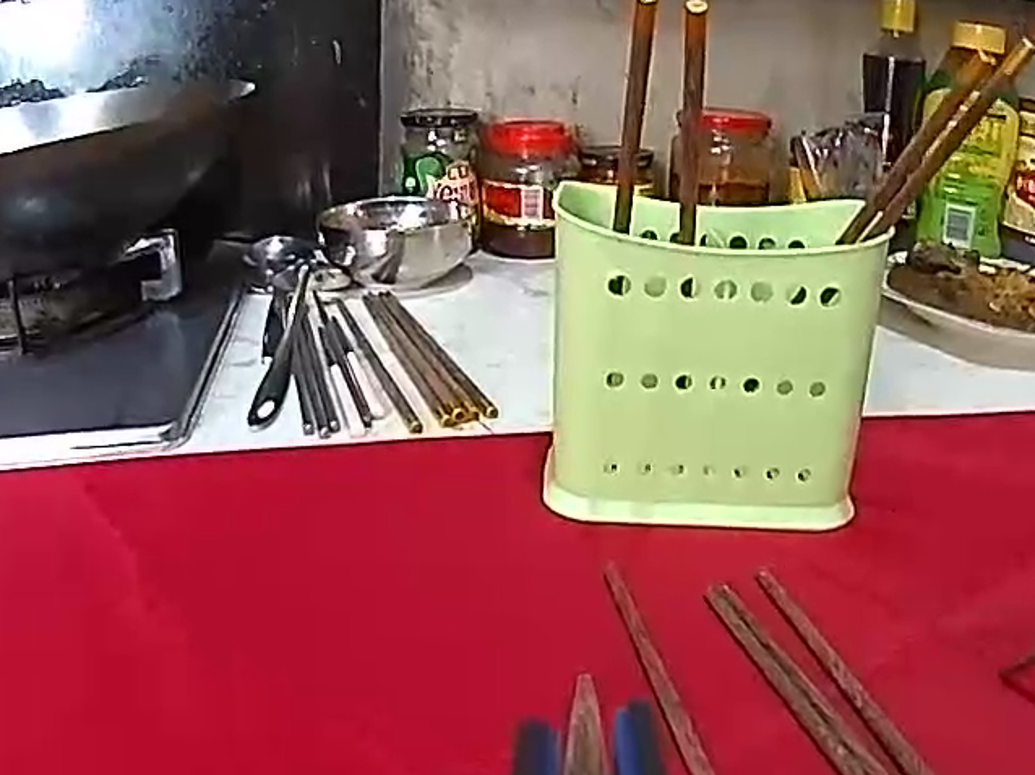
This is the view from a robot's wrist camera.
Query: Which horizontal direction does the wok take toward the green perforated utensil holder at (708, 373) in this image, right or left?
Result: right
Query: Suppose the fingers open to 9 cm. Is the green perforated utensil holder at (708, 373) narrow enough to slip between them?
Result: Nope
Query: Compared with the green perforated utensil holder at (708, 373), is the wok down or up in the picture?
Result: up
